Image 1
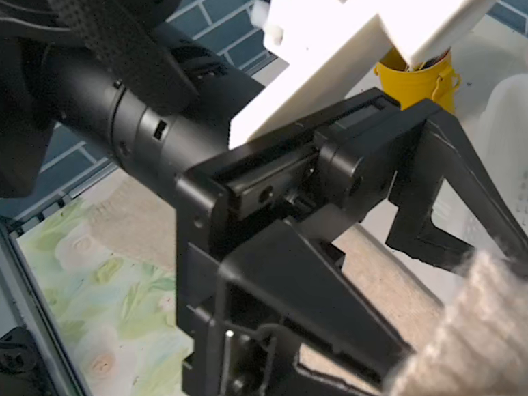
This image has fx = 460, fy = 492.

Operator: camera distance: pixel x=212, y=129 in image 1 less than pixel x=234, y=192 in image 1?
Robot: no
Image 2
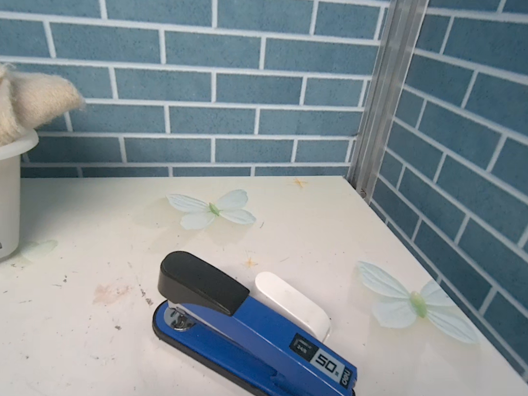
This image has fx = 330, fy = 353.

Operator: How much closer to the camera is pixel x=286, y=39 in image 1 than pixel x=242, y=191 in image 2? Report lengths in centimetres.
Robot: 28.6 centimetres
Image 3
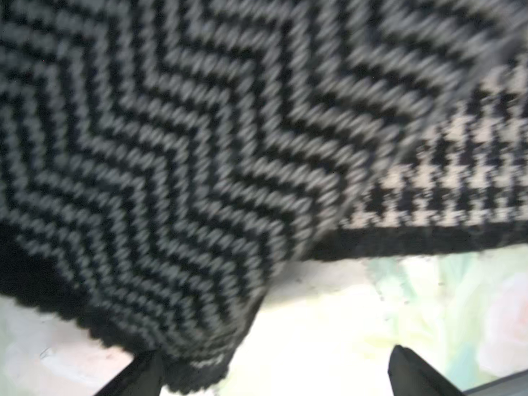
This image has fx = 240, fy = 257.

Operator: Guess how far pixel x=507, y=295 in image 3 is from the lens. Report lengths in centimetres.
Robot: 15.7 centimetres
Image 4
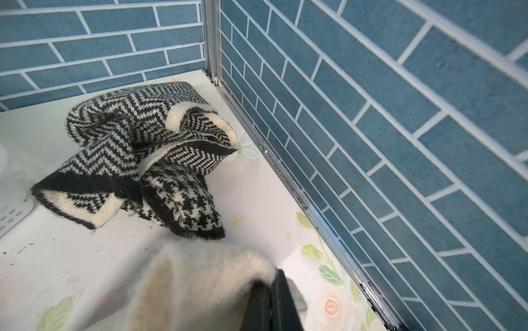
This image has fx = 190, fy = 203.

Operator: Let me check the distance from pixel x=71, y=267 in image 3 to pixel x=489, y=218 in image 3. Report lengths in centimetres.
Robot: 21.9 centimetres
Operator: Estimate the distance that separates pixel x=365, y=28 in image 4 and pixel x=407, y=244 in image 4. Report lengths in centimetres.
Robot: 27.1 centimetres
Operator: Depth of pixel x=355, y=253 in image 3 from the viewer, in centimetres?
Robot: 13.2 centimetres
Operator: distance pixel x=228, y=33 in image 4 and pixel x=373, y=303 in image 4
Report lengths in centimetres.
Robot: 61.4 centimetres
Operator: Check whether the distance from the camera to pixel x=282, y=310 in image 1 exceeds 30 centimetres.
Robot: no
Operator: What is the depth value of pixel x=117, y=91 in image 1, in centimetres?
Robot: 18.8 centimetres
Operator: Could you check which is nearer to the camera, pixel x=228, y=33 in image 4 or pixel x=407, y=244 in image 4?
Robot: pixel x=407, y=244 in image 4
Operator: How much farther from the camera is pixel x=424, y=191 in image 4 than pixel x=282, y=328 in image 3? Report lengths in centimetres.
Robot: 8.6 centimetres
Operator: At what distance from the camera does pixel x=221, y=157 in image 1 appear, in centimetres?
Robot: 14.6 centimetres
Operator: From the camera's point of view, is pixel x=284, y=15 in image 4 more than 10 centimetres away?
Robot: yes
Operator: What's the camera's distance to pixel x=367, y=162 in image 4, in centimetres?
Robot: 26.9 centimetres
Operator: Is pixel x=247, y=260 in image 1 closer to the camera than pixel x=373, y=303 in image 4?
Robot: yes
